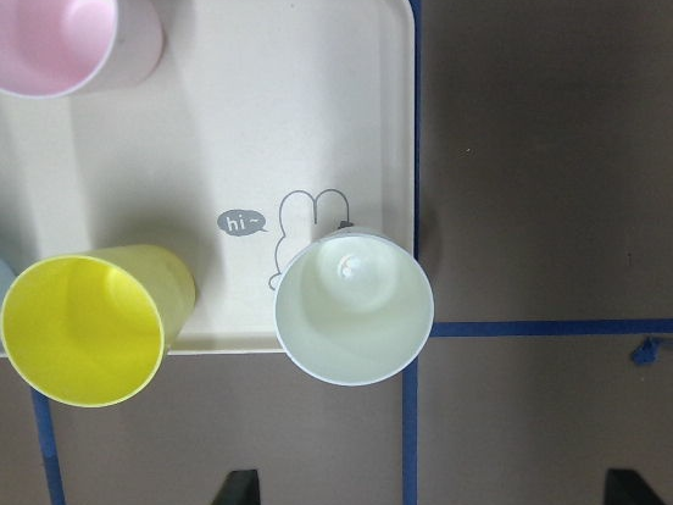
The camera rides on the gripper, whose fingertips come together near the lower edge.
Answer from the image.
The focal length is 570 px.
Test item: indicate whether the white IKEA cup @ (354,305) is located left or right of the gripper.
left
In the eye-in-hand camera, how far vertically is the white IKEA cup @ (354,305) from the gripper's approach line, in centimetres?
up: 1.8 centimeters
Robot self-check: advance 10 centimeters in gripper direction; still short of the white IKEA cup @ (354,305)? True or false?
true
